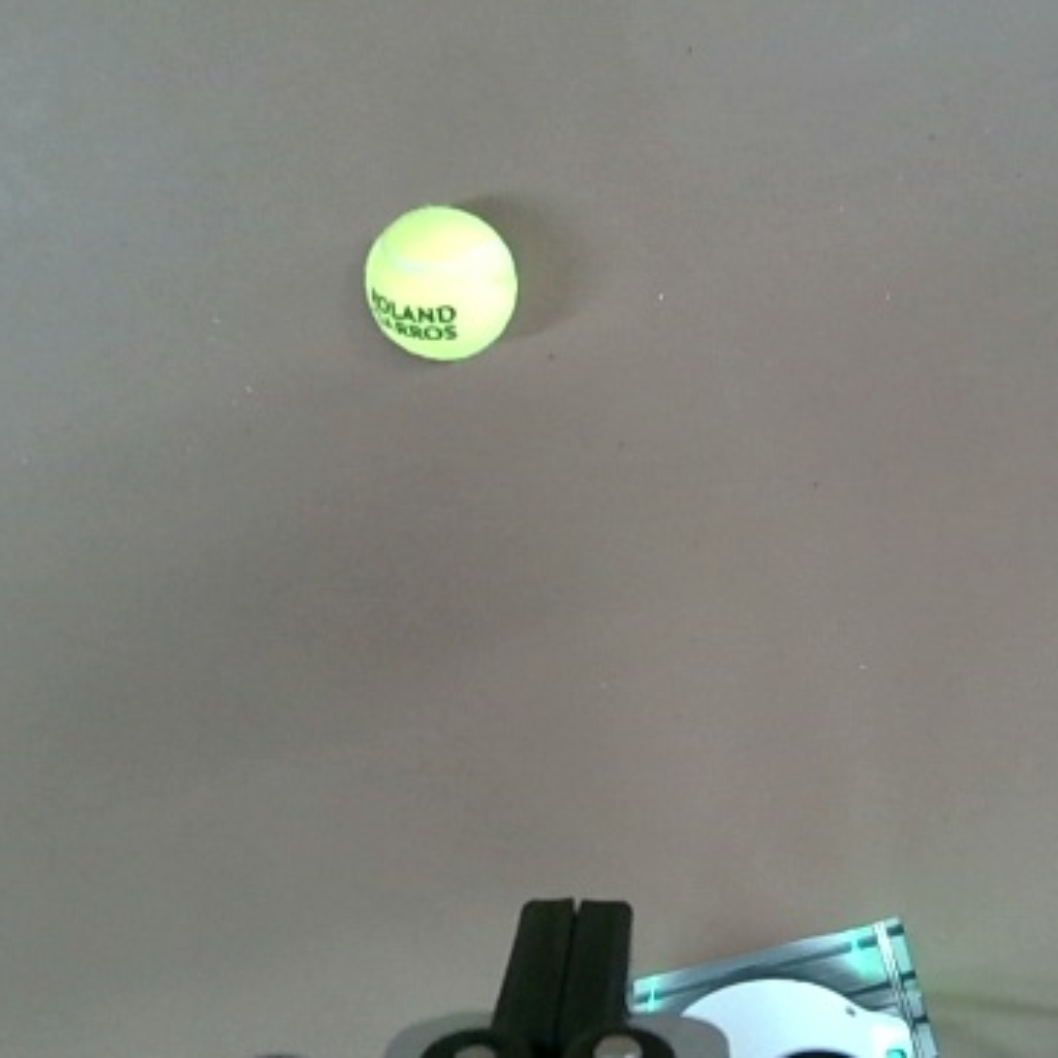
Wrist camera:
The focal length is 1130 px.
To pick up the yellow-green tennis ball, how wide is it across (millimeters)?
64
